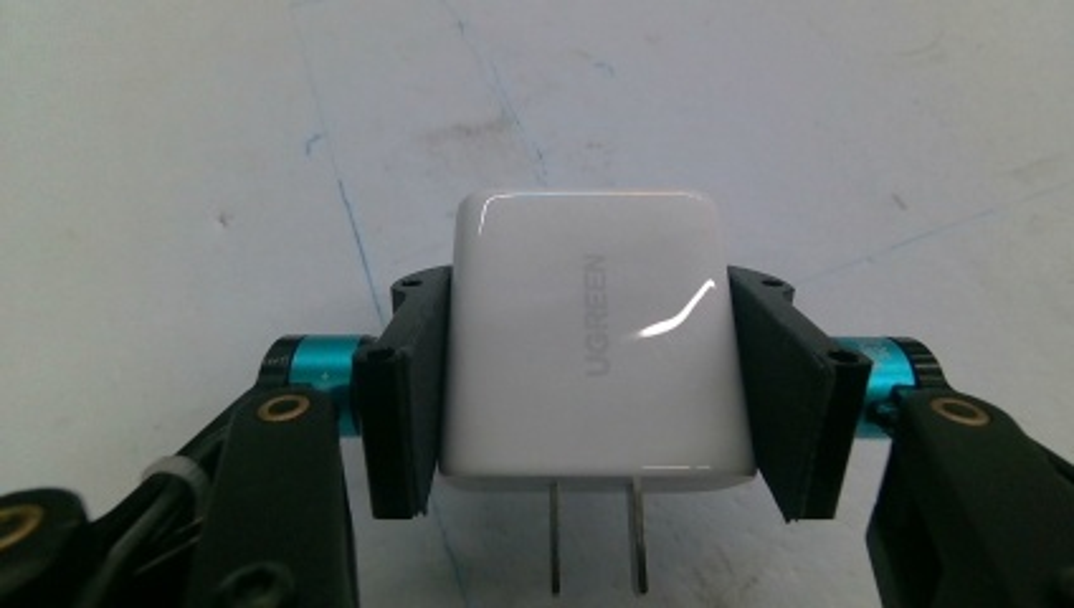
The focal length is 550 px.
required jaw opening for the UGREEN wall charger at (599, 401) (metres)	0.048
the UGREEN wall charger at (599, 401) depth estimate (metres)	0.087
